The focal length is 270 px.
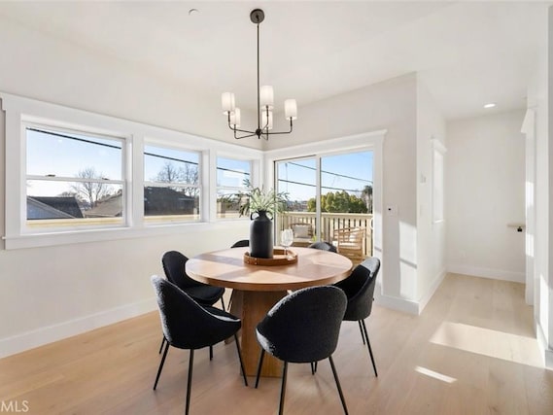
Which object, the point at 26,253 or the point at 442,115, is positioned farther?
the point at 442,115

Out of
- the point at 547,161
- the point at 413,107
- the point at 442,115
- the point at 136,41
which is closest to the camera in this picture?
the point at 547,161

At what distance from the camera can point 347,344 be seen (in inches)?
94.0

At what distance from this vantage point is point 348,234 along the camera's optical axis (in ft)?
12.5

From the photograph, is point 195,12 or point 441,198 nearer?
point 195,12

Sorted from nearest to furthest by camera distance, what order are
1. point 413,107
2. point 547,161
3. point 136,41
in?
point 547,161 < point 136,41 < point 413,107

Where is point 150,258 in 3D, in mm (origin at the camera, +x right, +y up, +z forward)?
(-1473, -588, 3103)

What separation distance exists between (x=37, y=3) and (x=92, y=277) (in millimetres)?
2333

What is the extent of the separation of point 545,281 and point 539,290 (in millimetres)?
459

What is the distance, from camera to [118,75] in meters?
2.81

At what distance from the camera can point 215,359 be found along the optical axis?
7.10ft

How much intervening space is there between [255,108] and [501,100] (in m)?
3.52

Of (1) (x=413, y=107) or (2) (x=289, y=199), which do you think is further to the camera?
(2) (x=289, y=199)

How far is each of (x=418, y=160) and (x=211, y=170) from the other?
265 cm

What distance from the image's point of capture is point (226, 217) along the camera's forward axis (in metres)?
4.14

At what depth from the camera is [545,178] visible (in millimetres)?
2159

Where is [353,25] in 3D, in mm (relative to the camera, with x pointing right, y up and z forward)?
(645, 1531, 2270)

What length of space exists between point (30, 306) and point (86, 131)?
5.55 feet

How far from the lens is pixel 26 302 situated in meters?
2.26

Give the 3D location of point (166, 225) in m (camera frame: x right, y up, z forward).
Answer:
(-1.35, -0.23, 3.27)

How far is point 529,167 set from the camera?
3.20m

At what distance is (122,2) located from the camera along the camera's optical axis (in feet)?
6.59

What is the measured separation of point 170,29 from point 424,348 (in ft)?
11.6
